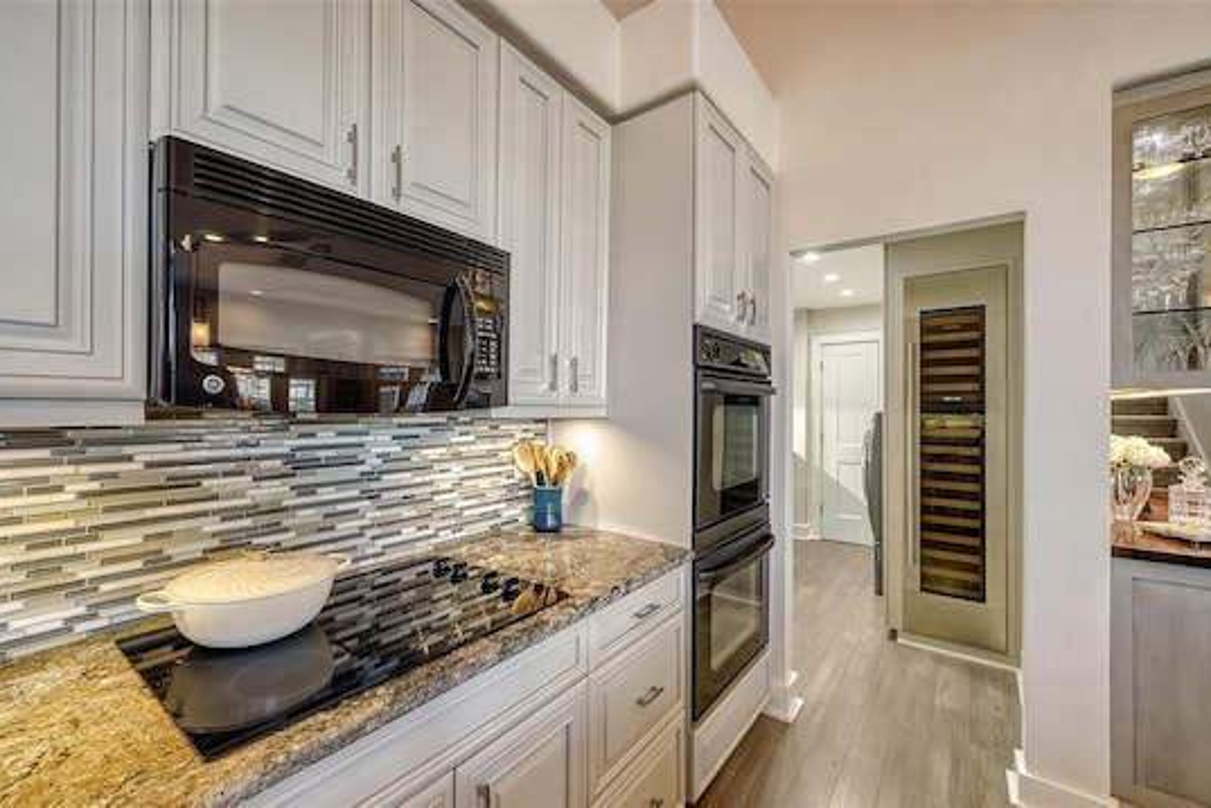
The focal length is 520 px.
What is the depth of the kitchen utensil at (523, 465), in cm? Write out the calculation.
Edge pixels: (527, 440), (531, 484)
Physical span ≈ 17.0 cm
Span in the image = √((531 - 527)² + (484 - 440)²) = 44 px
Distance = focal length · physical span / span in the image = 520 · 17.0 / 44 = 200.9 cm
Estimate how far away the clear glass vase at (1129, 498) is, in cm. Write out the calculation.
Edge pixels: (1131, 468), (1132, 522)
Physical span ≈ 22.0 cm
Span in the image = √((1132 - 1131)² + (522 - 468)²) = 54 px
Distance = focal length · physical span / span in the image = 520 · 22.0 / 54 = 211.9 cm
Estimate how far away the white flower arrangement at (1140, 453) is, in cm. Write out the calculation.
Edge pixels: (1108, 453), (1170, 456)
Physical span ≈ 24.6 cm
Span in the image = √((1170 - 1108)² + (456 - 453)²) = 62 px
Distance = focal length · physical span / span in the image = 520 · 24.6 / 62 = 206.3 cm
